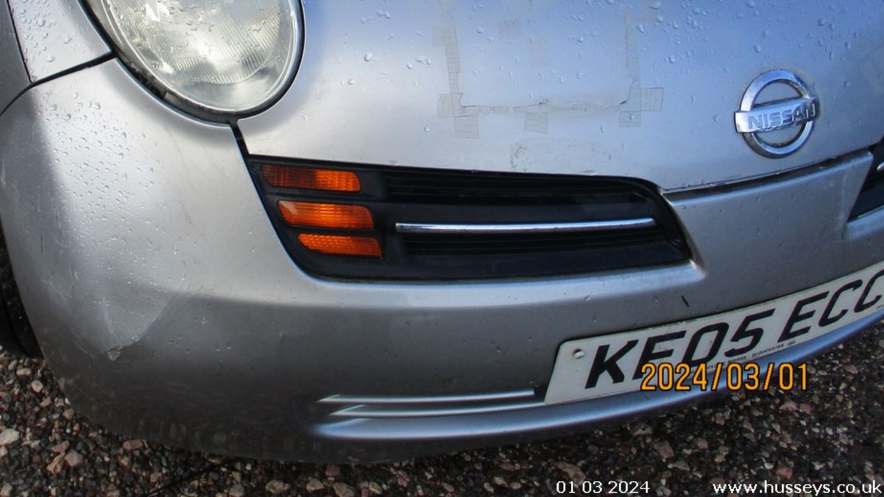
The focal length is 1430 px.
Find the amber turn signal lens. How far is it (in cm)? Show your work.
Pixel: (309, 178)
Opposite edges: (260, 172), (359, 182)
Size in pixels = sqrt((359 - 260)**2 + (182 - 172)**2) = 100 px
Physical size ~ 11.5 cm
Distance from the camera = focal length * physical size / size in pixels = 1430 * 11.5 / 100 = 164.4 cm
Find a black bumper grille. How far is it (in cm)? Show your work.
Pixel: (486, 223)
Opposite edges: (272, 220), (680, 230)
Size in pixels = sqrt((680 - 272)**2 + (230 - 220)**2) = 408 px
Physical size ~ 47.9 cm
Distance from the camera = focal length * physical size / size in pixels = 1430 * 47.9 / 408 = 167.9 cm
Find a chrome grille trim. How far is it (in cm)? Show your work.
Pixel: (527, 227)
Opposite edges: (396, 230), (656, 223)
Size in pixels = sqrt((656 - 396)**2 + (230 - 223)**2) = 260 px
Physical size ~ 30.6 cm
Distance from the camera = focal length * physical size / size in pixels = 1430 * 30.6 / 260 = 168.3 cm
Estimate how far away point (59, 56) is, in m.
1.729
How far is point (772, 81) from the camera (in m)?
1.710
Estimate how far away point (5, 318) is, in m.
2.051
